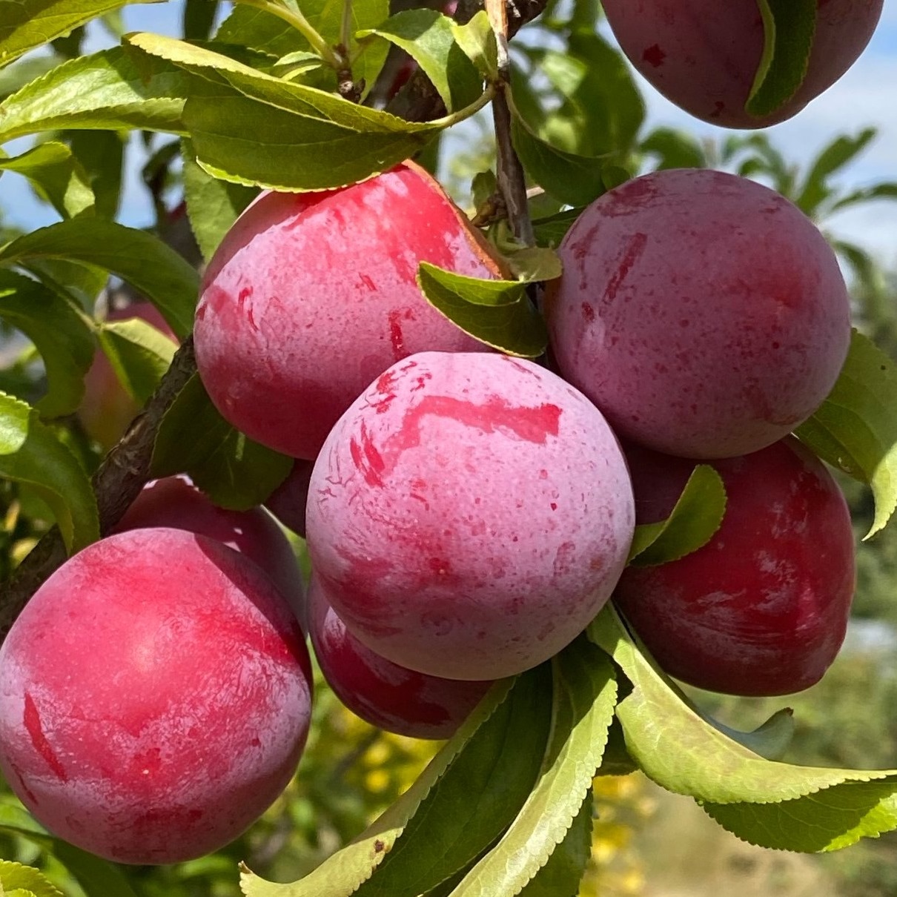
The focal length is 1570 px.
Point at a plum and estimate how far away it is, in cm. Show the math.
Position in the image: (469, 516)
Edge pixels: (391, 658), (547, 371)
Size in pixels = √((547 - 391)² + (658 - 371)²) = 327 px
Real size ≈ 5.5 cm
Depth = focal length × real size / size in pixels = 1570 × 5.5 / 327 = 26.4 cm
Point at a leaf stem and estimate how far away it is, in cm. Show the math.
Position in the image: (468, 109)
Edge pixels: (432, 124), (495, 92)
Size in pixels = √((495 - 432)² + (124 - 92)²) = 71 px
Real size ≈ 1.3 cm
Depth = focal length × real size / size in pixels = 1570 × 1.3 / 71 = 28.7 cm
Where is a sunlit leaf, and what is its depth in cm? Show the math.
Position in the image: (486, 310)
Edge pixels: (417, 273), (547, 342)
Size in pixels = √((547 - 417)² + (342 - 273)²) = 147 px
Real size ≈ 2.6 cm
Depth = focal length × real size / size in pixels = 1570 × 2.6 / 147 = 27.8 cm
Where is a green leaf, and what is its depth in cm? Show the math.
Position in the image: (282, 126)
Edge pixels: (131, 42), (411, 155)
Size in pixels = √((411 - 131)² + (155 - 42)²) = 302 px
Real size ≈ 5.5 cm
Depth = focal length × real size / size in pixels = 1570 × 5.5 / 302 = 28.6 cm
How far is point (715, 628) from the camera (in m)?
0.293
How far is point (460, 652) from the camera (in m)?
0.266
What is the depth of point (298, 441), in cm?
29.5
